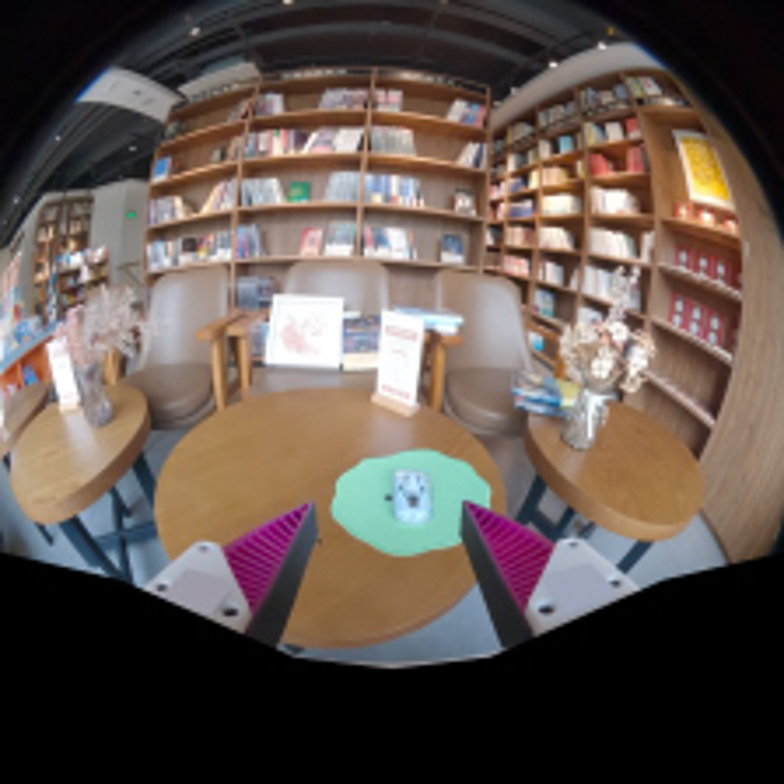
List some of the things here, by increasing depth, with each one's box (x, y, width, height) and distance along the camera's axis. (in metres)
- green placemat: [332, 452, 158, 104], 0.425 m
- round wooden side table: [158, 388, 350, 260], 0.491 m
- glass vase: [560, 388, 56, 64], 0.558 m
- white sign stand: [371, 312, 53, 104], 0.649 m
- beige leather chair: [122, 266, 116, 164], 1.006 m
- framed picture: [266, 294, 77, 74], 1.148 m
- book: [343, 315, 39, 56], 1.172 m
- beige leather chair: [252, 259, 136, 137], 1.222 m
- beige leather chair: [434, 270, 102, 164], 1.332 m
- book: [287, 182, 25, 21], 1.792 m
- book: [301, 228, 21, 28], 2.011 m
- book: [441, 234, 25, 32], 2.080 m

